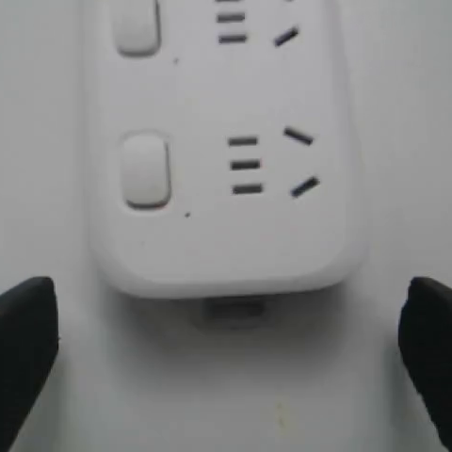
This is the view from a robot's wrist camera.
[INFO] fingertips to the power strip at <224, 165> (centimetres): 4.3
